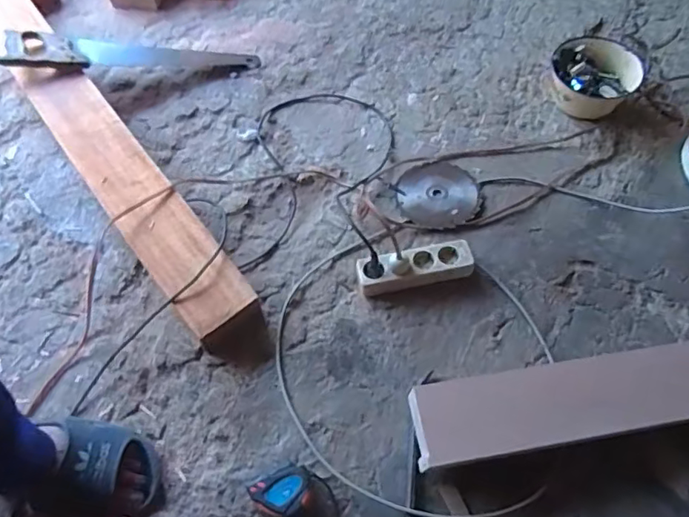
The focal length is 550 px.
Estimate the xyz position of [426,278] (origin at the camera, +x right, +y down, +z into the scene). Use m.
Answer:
(0.144, 0.035, 0.962)

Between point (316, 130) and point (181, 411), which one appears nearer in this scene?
point (181, 411)

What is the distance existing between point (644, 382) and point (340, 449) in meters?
0.466

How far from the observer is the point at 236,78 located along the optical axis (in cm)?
122.9

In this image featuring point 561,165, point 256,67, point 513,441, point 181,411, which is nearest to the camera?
point 513,441

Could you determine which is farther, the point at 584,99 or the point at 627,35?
the point at 627,35

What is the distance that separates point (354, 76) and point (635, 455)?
36.91 inches

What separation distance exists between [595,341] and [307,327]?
1.611 ft

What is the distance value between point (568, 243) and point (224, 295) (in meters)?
0.632

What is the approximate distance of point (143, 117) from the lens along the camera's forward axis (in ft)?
3.860

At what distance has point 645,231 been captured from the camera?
3.322ft

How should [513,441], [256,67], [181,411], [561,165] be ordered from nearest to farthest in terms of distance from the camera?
[513,441] < [181,411] < [561,165] < [256,67]

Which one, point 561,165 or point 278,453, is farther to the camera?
point 561,165

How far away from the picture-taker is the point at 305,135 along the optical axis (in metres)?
1.160

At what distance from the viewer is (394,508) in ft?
2.560

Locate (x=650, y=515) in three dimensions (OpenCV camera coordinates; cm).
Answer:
(44.2, 37.1, 77.7)

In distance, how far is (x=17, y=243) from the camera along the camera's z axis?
1032 mm

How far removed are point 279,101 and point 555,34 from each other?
2.224 feet

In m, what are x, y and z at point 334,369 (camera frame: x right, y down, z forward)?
(-0.016, 0.182, 0.897)

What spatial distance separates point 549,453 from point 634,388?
158mm

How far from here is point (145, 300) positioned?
3.175 feet

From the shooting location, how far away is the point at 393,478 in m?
0.807

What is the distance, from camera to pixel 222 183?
3.548ft
